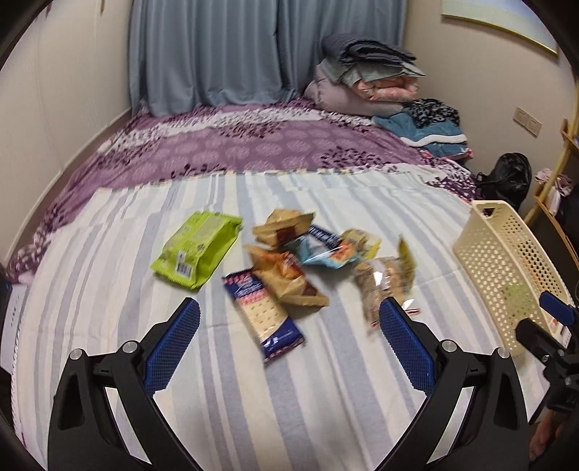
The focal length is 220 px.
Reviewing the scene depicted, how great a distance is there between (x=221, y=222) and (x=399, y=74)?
1320 mm

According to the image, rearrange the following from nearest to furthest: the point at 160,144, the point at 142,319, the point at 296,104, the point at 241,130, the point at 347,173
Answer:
the point at 142,319, the point at 347,173, the point at 160,144, the point at 241,130, the point at 296,104

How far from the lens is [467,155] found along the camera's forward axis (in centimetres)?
91.3

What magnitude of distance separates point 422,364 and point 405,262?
0.731ft

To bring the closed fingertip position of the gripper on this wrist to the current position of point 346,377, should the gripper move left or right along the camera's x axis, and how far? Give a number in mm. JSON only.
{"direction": "right", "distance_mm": 66}

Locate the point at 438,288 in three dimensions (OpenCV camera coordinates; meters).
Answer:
(0.238, 0.081, 0.284)

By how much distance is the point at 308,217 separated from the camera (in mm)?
279

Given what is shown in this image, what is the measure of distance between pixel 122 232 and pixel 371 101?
134.9 cm

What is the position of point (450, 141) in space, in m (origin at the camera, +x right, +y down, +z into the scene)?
(0.920, -0.536, 0.914)

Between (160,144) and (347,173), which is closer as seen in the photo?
(347,173)

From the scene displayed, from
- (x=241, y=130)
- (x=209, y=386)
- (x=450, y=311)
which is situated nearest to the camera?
(x=209, y=386)

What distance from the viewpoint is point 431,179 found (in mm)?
729

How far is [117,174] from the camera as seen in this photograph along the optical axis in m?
0.606

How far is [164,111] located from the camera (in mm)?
1039

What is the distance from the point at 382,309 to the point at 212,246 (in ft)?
0.811

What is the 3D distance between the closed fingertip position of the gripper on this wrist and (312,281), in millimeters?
168

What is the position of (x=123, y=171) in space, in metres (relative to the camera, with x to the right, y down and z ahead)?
(-0.594, -0.240, 0.624)

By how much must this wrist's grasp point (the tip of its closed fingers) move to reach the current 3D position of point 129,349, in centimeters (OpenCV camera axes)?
(-5.8, 0.7, -7.1)

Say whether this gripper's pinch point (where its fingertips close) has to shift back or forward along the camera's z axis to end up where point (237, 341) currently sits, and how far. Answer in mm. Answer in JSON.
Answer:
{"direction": "forward", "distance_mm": 100}

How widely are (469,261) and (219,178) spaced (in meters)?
0.633

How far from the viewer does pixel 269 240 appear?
28.1 cm

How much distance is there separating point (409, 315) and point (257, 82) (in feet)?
4.591

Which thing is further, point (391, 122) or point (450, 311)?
point (391, 122)

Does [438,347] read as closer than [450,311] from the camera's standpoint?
Yes

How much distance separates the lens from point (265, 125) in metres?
0.921

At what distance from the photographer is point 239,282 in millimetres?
267

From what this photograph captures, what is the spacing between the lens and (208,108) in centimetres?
112.0
